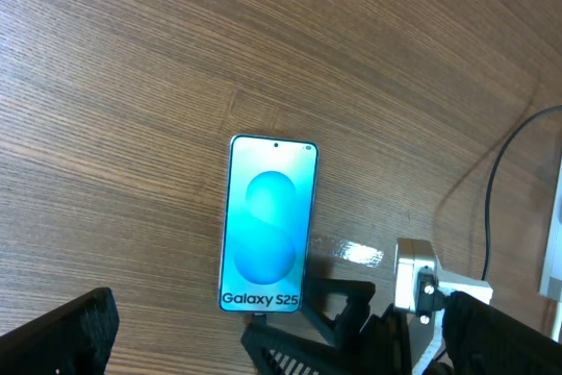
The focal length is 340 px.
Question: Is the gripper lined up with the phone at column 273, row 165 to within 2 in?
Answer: Yes.

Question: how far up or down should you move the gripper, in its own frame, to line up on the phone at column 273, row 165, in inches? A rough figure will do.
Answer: Down: 1 in.

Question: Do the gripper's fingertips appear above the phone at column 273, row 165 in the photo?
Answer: No.

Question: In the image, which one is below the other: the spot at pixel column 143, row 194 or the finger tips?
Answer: The finger tips.

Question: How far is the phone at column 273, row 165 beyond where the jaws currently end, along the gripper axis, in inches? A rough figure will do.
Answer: 7 in.

